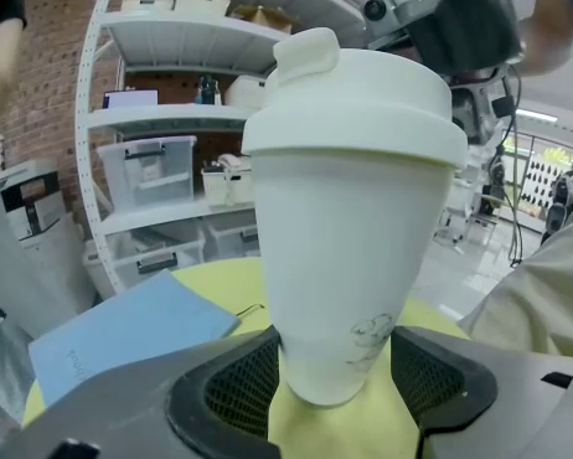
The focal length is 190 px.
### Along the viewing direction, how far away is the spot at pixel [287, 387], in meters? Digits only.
0.13

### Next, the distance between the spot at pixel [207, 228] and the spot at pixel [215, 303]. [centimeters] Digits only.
79

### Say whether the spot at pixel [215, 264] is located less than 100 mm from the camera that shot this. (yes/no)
No

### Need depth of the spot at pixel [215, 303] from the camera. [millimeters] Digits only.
237

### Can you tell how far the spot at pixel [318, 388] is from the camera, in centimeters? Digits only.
10

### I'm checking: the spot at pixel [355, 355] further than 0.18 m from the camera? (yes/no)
No

